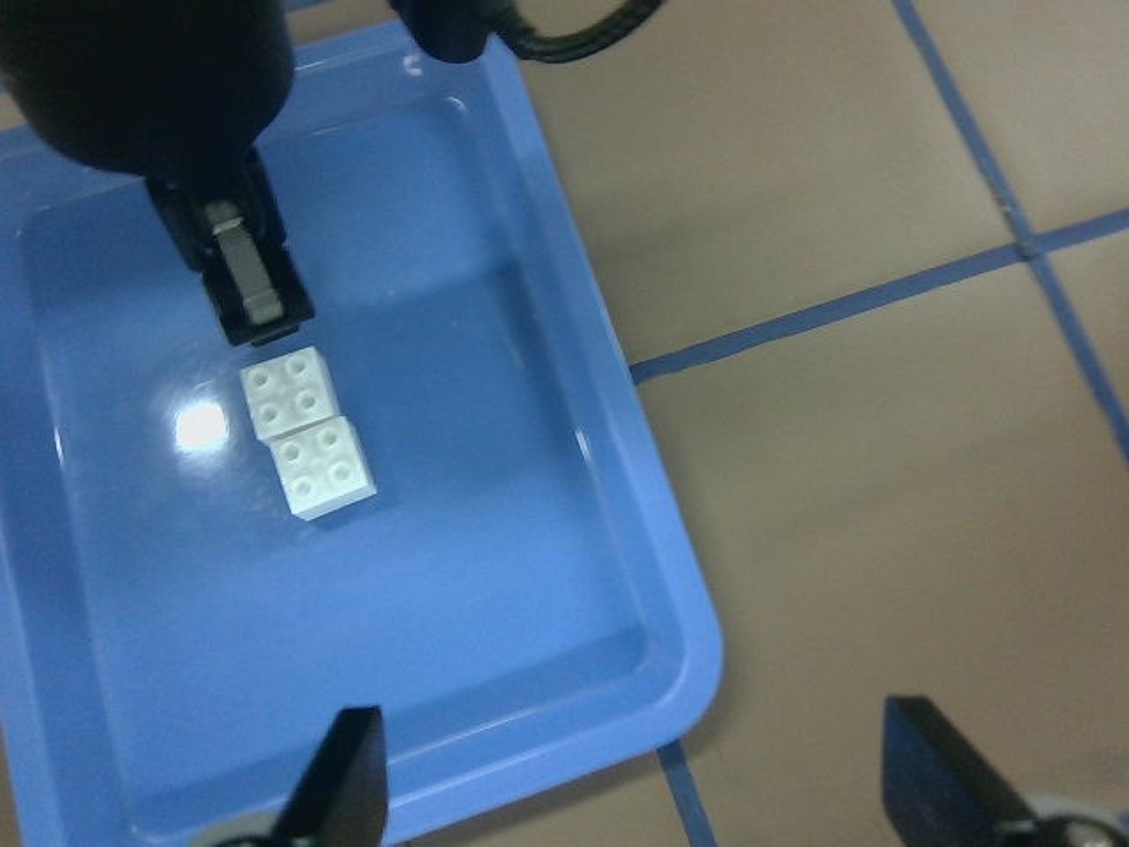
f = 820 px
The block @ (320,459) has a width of 3cm.
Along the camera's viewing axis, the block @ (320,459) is 33cm out.
